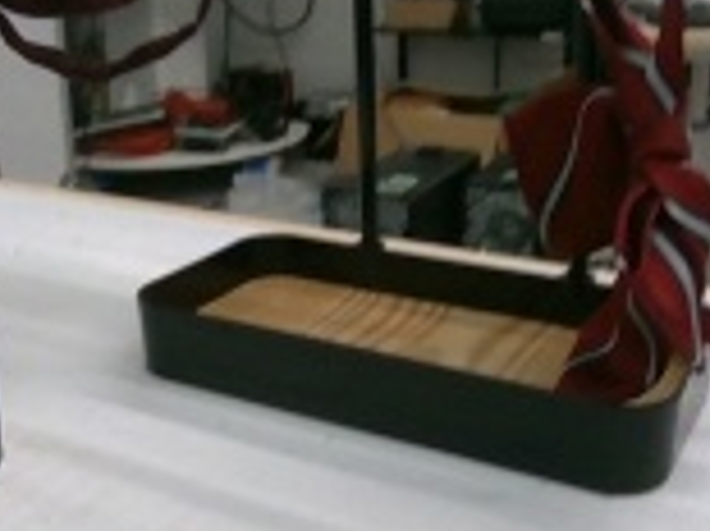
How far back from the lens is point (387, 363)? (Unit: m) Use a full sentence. Point (387, 363) has a depth from the camera of 0.32 m.
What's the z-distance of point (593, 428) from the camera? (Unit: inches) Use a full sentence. In camera coordinates, point (593, 428) has a depth of 12 in.
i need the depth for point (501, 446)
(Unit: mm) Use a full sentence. The distance between the lens and point (501, 446) is 309 mm.
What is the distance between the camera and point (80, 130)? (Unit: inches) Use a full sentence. From where the picture was taken, point (80, 130) is about 116 in away.
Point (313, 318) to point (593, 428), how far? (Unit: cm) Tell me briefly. Straight-line distance, point (313, 318) to point (593, 428): 14 cm.
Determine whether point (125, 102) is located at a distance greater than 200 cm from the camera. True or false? True
